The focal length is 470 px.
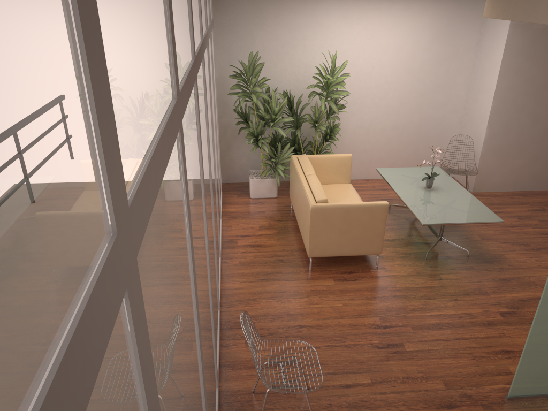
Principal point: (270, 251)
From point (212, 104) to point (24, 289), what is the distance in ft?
14.8

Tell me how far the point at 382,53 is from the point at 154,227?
6896 mm

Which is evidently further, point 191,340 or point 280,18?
point 280,18

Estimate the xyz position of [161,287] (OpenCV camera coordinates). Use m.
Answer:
(-0.27, 0.09, 1.16)

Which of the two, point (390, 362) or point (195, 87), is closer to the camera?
point (195, 87)

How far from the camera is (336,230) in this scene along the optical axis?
519 cm

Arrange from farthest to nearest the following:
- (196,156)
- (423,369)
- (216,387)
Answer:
(423,369) > (216,387) > (196,156)

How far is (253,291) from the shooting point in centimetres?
502

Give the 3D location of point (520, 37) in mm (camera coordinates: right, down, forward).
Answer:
(3397, -2903, 6418)

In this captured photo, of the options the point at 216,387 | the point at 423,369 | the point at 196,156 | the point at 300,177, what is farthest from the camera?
the point at 300,177

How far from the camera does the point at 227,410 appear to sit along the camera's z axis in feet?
11.8

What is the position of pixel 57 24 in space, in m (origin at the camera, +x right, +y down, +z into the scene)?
(-0.23, -0.25, 0.52)

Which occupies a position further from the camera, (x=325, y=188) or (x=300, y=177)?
(x=325, y=188)

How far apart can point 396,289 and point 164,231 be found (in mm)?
4189

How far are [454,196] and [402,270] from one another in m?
1.28

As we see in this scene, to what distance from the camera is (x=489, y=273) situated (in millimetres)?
5366

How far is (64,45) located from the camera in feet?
1.77

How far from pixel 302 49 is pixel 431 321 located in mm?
4467

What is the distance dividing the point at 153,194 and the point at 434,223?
4.64m

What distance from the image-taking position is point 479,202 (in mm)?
5721

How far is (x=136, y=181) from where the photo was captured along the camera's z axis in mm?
908

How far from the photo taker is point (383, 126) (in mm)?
7592

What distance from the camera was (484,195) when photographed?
291 inches
